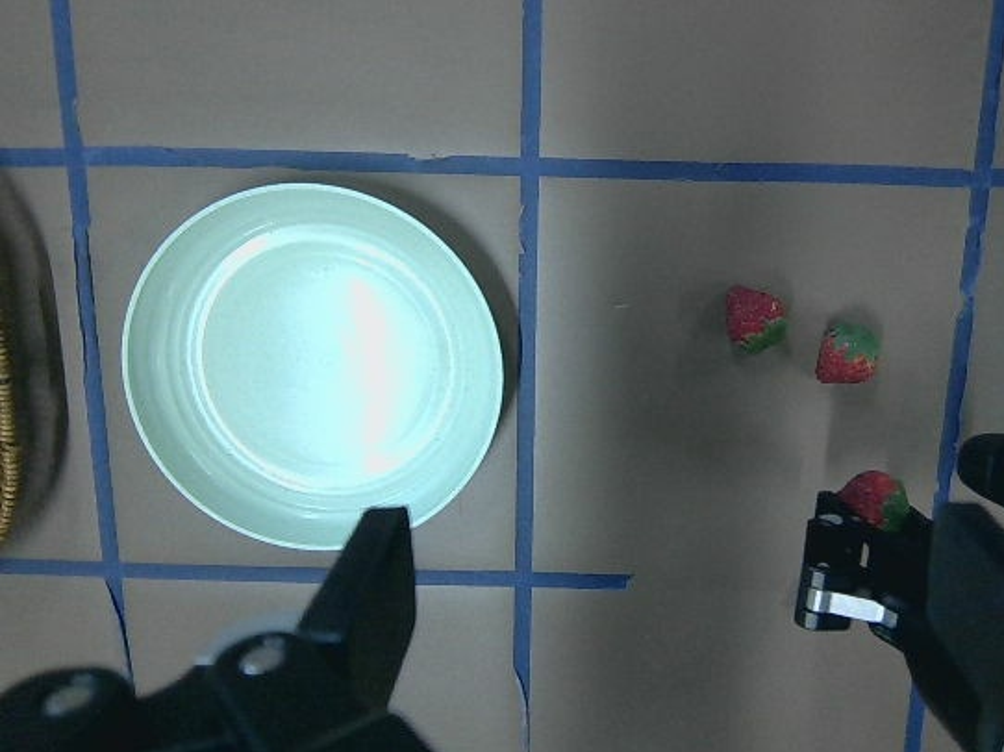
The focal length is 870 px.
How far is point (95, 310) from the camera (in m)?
0.467
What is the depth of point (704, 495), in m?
0.492
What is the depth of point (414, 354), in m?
0.470
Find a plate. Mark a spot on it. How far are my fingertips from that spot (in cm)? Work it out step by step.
Where the fingertips would meet: at (670, 531), depth ~ 15.9 cm
Plate: at (315, 356), depth ~ 47.0 cm
Ahead = object depth - fingertip depth = 47.0 - 15.9 = 31.1 cm
Right of the fingertips ~ -17.0 cm
Down from the fingertips ~ -1.9 cm
Total distance = sqrt(ahead**2 + right**2 + down**2) = sqrt(31.1**2 + (-17.0)**2 + (-1.9)**2) = 35.5 cm
